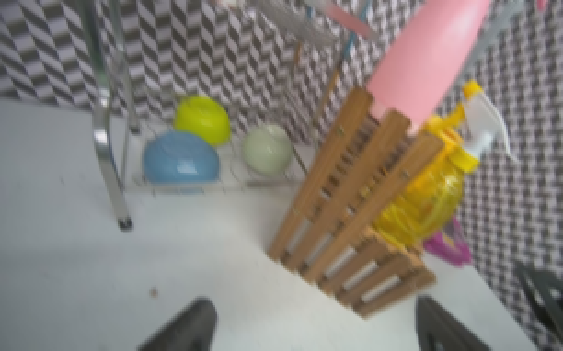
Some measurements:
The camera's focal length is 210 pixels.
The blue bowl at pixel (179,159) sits 33.7 cm from the camera.
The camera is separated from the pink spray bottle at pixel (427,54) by 19.4 cm.
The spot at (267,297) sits 32.2 cm from the camera.
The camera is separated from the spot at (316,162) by 23.2 cm.
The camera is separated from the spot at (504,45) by 58.9 cm.
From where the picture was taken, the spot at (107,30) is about 41.2 cm away.
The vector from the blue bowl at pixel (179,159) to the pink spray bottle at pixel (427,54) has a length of 34.3 cm.
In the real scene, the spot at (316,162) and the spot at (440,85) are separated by 14.8 cm, point to point.
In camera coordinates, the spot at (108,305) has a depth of 26.4 cm.
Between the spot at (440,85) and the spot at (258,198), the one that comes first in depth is the spot at (440,85).
